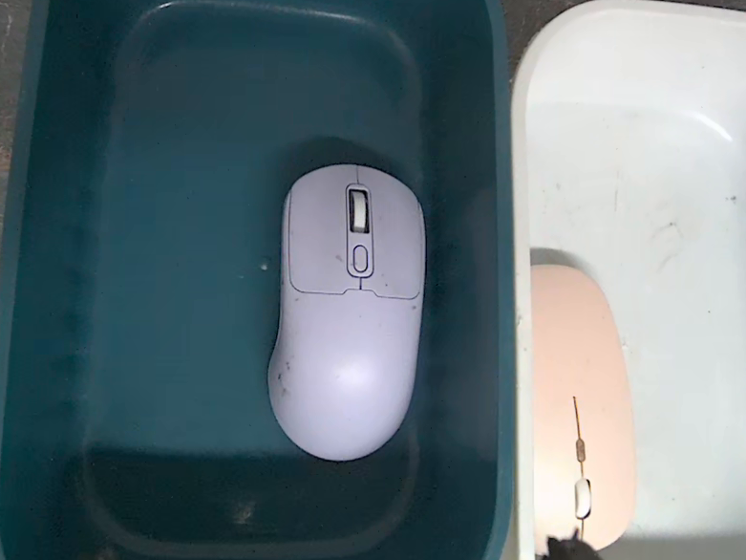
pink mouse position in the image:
(x=579, y=377)
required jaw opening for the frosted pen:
Not found.
